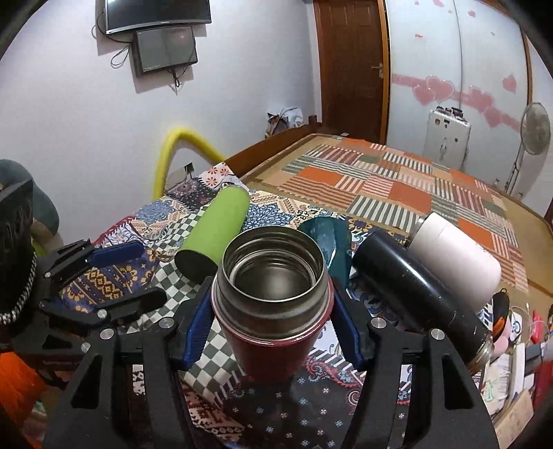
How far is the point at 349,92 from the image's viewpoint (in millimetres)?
2131

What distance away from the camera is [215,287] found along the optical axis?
0.321ft

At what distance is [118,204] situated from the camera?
101.3 cm

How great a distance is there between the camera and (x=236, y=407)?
0.492 feet

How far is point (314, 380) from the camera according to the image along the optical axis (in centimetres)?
16.7

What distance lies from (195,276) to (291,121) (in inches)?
72.46

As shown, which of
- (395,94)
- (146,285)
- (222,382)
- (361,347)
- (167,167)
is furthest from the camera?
(395,94)

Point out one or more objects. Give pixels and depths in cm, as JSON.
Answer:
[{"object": "patterned bed cover", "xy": [311, 408], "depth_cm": 14.3}, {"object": "red steel-rimmed flask cup", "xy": [273, 301], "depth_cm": 7.4}]

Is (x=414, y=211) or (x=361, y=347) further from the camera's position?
(x=414, y=211)

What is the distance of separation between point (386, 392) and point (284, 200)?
0.396 m

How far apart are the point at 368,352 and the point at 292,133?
1240mm

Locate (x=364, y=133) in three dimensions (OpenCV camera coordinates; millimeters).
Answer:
(1201, -1225, 2357)

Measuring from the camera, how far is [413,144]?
1.588m

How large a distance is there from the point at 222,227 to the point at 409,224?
59.5 cm

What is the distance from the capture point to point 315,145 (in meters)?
1.157

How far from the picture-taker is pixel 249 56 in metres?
1.343

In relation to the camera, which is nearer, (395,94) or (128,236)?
(128,236)

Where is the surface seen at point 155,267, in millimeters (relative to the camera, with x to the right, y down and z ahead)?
(-175, 59, 287)
